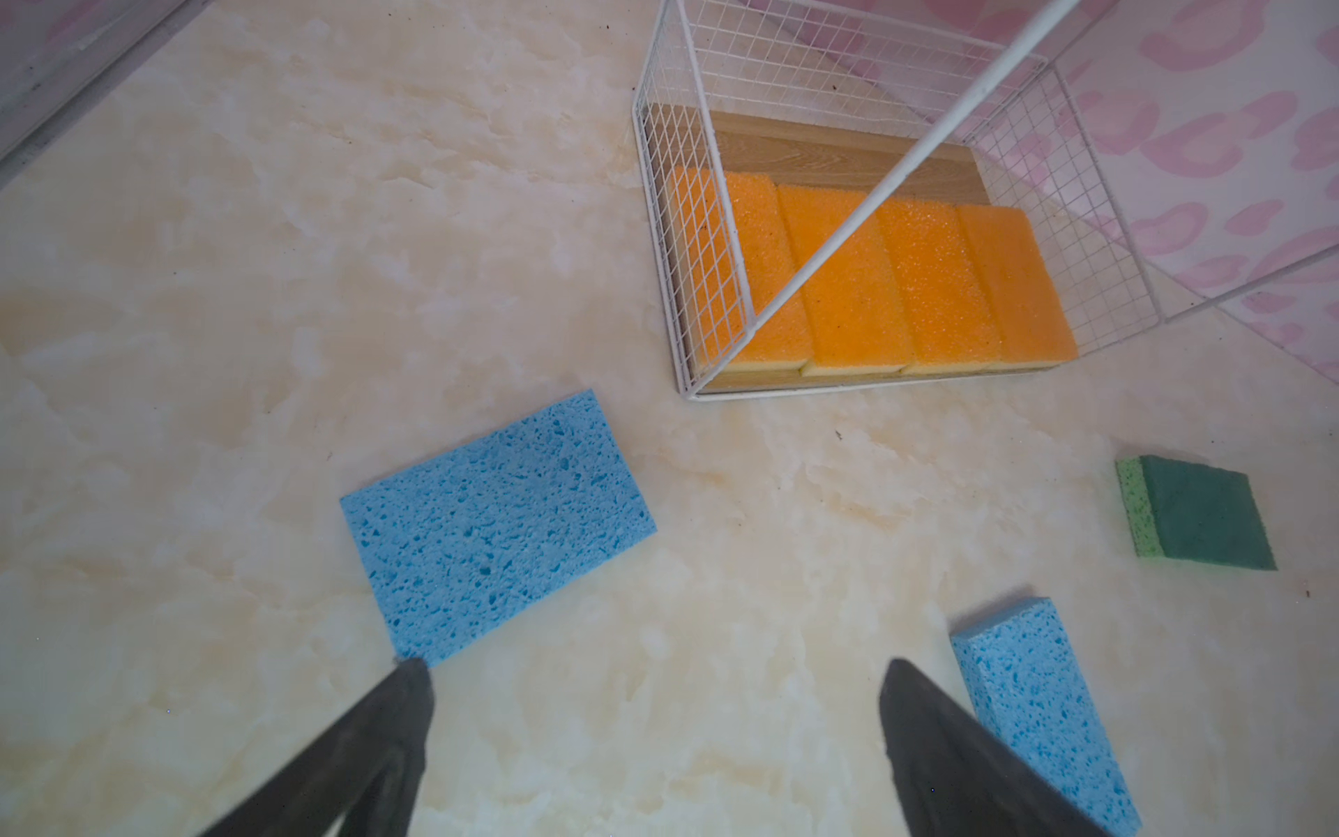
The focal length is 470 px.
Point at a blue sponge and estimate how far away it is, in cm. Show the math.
Pixel: (509, 515)
Edge pixels: (462, 446), (532, 602)
Apparent size = √((532 - 462)² + (602 - 446)²) = 171 px
Actual size ≈ 7.2 cm
Depth = focal length × actual size / apparent size = 470 × 7.2 / 171 = 19.8 cm
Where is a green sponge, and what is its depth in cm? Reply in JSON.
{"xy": [1192, 510], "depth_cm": 34.1}
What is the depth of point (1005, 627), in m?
0.275
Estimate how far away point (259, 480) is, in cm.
20.3
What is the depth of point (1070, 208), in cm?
47.4
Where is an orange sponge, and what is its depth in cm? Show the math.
Pixel: (955, 333)
Edge pixels: (925, 202), (955, 371)
Apparent size = √((955 - 925)² + (371 - 202)²) = 172 px
Actual size ≈ 11.7 cm
Depth = focal length × actual size / apparent size = 470 × 11.7 / 172 = 32.0 cm
